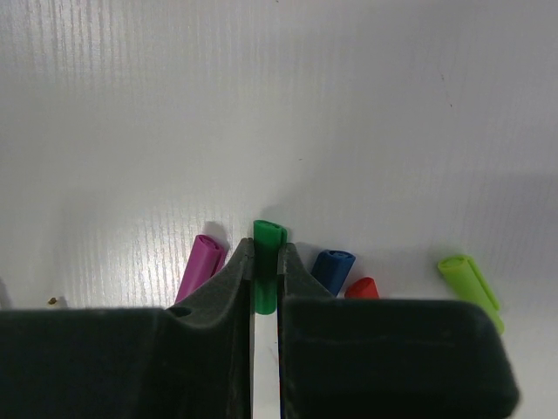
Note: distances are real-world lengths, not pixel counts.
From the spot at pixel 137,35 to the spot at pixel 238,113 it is 5 cm.
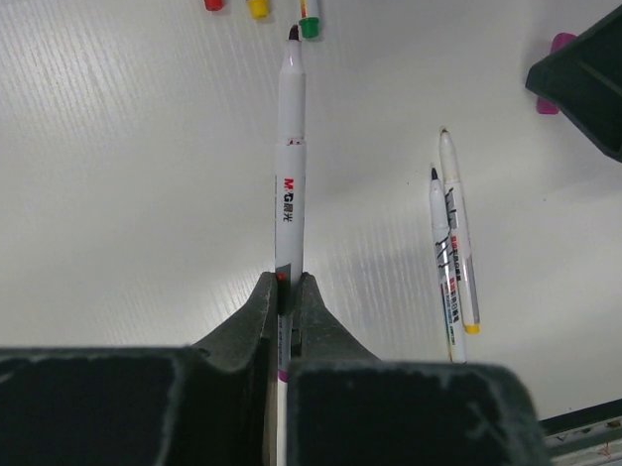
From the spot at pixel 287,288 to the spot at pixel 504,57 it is 19 cm.
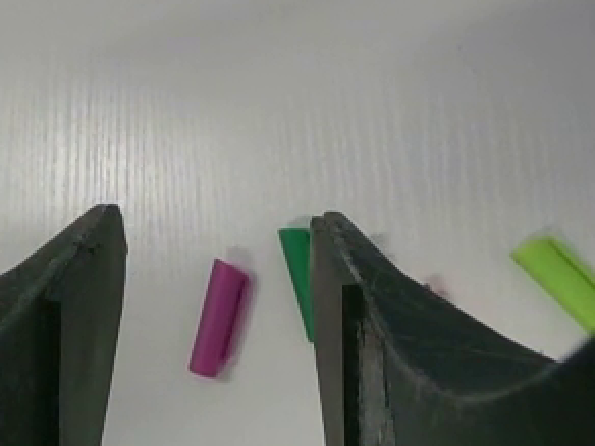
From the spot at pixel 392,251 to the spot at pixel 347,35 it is 8 cm.
